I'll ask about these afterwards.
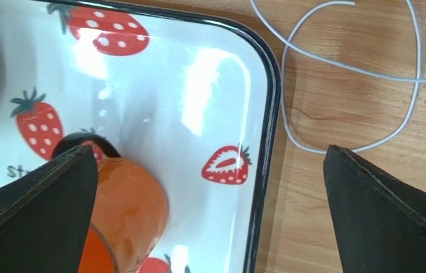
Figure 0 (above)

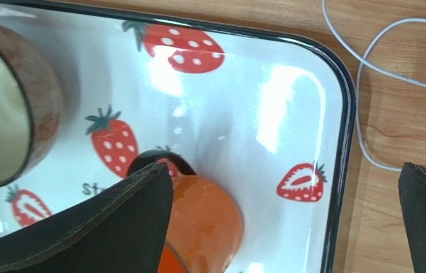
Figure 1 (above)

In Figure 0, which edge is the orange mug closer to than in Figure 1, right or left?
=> left
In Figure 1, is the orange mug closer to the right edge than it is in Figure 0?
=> yes
